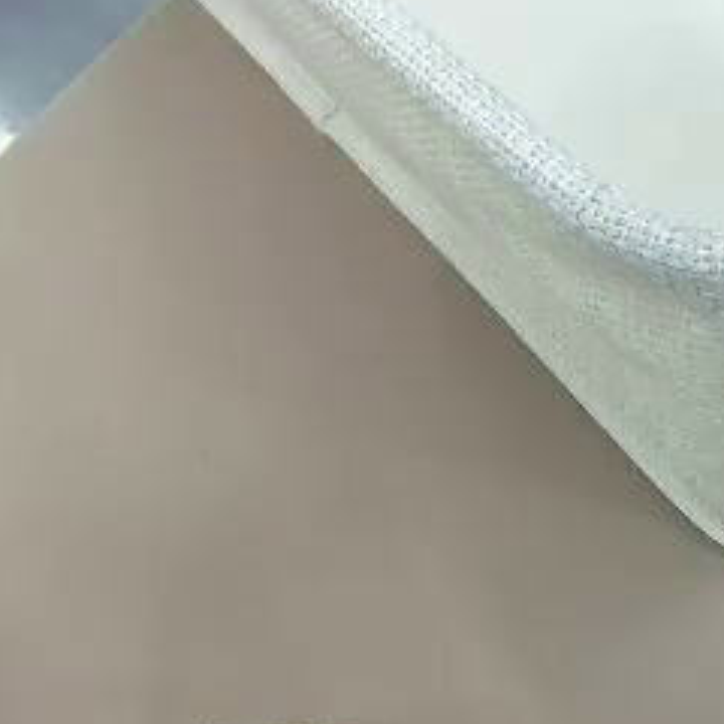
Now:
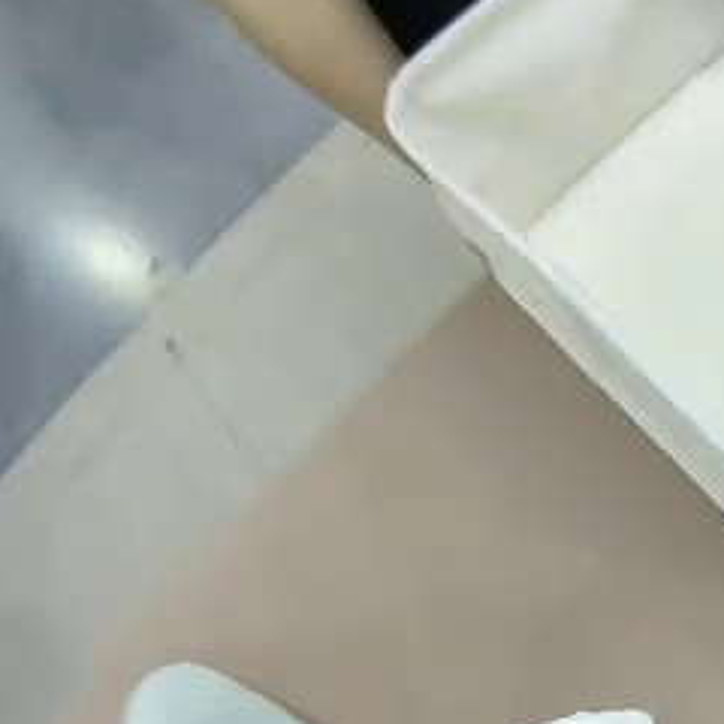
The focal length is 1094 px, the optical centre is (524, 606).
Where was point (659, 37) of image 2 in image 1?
out of view
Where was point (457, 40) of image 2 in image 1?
out of view
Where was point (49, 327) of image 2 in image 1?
out of view
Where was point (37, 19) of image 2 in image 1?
out of view
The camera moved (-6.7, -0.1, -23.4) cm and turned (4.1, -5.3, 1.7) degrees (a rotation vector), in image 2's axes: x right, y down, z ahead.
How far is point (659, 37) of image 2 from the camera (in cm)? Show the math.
In image 1: out of view, so can't triangulate
Estimated depth ≈ 48.7 cm
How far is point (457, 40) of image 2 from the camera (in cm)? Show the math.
In image 1: out of view, so can't triangulate
Estimated depth ≈ 43.9 cm
